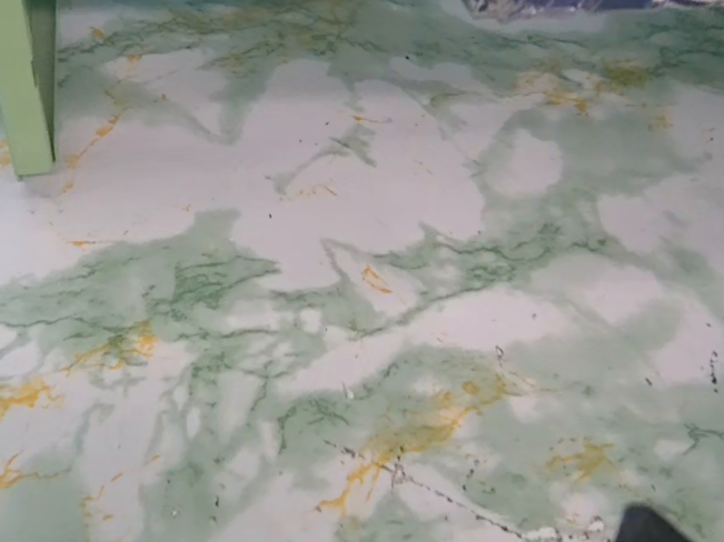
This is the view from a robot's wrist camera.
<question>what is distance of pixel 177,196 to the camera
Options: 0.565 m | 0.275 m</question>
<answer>0.275 m</answer>
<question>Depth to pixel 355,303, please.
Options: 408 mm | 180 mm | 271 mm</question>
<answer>271 mm</answer>
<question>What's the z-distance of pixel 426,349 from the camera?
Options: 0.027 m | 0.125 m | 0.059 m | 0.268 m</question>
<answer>0.268 m</answer>
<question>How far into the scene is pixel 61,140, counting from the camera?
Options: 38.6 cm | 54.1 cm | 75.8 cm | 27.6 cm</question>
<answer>27.6 cm</answer>
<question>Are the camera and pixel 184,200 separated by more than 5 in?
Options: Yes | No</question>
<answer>Yes</answer>
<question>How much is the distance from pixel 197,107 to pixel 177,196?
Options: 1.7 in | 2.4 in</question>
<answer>1.7 in</answer>
